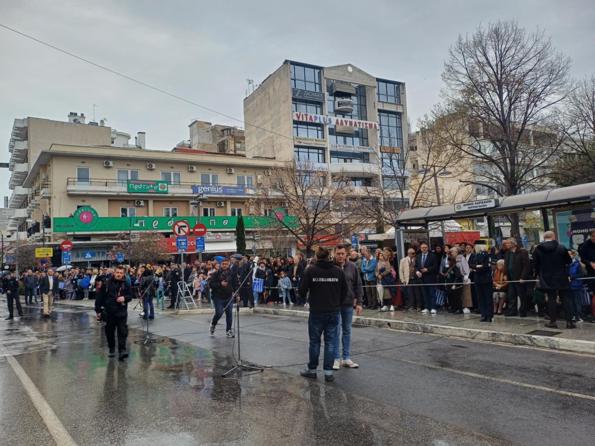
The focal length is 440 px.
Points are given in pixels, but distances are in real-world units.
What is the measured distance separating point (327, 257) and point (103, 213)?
4101 centimetres

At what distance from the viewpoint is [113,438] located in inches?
170

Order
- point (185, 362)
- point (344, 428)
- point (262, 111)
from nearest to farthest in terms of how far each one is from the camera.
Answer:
point (344, 428) < point (185, 362) < point (262, 111)

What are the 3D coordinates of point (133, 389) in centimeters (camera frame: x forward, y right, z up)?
(606, -225, -228)

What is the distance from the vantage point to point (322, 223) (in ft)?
92.3

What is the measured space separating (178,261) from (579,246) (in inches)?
1491

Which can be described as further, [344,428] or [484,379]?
[484,379]

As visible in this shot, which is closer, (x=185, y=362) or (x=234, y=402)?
(x=234, y=402)

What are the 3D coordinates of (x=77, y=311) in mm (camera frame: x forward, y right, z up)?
(19250, -9568, -3871)

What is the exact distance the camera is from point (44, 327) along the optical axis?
13922 mm

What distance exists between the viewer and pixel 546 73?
2006 cm

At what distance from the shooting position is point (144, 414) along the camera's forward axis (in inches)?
196

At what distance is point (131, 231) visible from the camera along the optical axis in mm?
41344

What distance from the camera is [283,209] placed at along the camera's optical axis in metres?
30.5

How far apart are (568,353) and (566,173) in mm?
16341

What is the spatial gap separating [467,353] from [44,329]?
11.9 meters

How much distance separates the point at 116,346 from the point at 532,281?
30.0 ft

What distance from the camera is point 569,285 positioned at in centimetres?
853

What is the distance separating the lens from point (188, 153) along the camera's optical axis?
49.3 m

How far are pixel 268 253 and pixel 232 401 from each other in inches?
1100

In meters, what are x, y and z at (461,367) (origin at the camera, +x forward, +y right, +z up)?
(6.61, 2.45, -2.16)

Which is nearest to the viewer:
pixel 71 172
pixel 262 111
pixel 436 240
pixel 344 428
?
pixel 344 428
